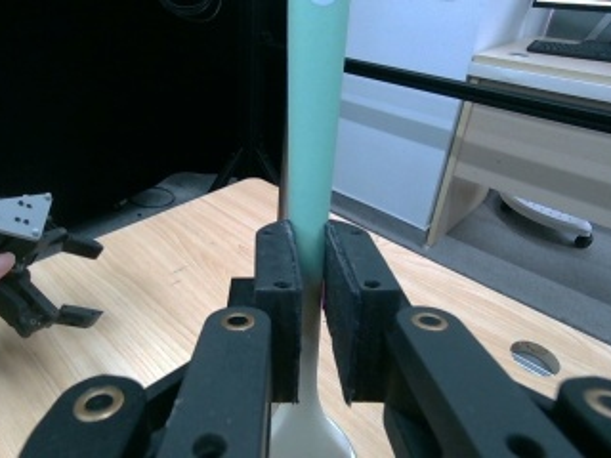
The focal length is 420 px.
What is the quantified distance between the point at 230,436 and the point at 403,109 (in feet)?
5.33

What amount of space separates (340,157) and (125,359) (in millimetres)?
1495

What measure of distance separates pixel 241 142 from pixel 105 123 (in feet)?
1.78

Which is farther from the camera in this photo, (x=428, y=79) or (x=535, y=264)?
(x=535, y=264)

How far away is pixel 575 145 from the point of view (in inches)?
50.96

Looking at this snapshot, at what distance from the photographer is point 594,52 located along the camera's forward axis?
52.74 inches

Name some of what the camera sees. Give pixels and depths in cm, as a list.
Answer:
- teal handle (314, 123): 8.8 cm

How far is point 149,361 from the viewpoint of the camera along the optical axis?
0.43 m

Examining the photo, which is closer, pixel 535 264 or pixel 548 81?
pixel 548 81

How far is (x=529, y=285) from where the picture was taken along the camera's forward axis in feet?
5.23

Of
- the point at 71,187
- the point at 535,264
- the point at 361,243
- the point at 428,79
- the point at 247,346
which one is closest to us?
the point at 247,346

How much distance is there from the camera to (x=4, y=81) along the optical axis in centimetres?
112.5

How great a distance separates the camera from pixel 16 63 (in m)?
1.13

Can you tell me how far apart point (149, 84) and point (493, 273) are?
4.837ft

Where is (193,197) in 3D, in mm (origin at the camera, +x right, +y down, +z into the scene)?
(-493, -139, 1796)

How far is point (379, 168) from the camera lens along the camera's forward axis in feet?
5.64

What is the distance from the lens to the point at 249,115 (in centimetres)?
163.5

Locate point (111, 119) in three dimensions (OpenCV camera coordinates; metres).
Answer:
(-0.695, -0.394, 1.432)
